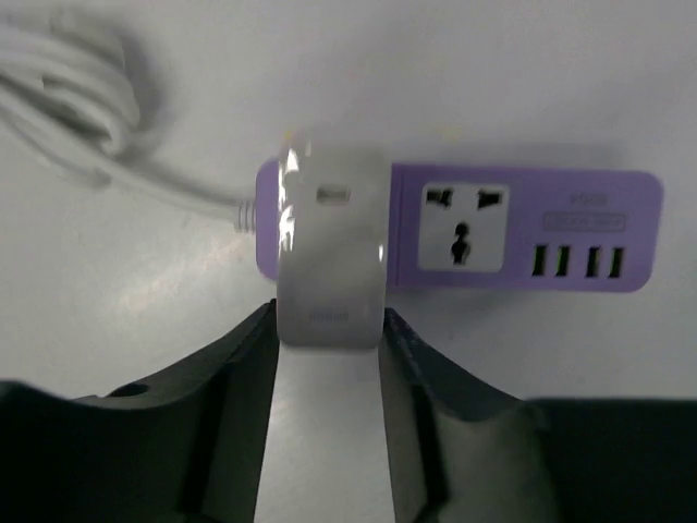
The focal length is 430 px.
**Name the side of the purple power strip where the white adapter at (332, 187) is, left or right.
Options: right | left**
left

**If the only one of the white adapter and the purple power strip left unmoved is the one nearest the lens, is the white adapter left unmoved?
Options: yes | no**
yes

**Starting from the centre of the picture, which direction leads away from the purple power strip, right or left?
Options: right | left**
left

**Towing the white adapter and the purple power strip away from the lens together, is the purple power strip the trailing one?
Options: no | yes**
no

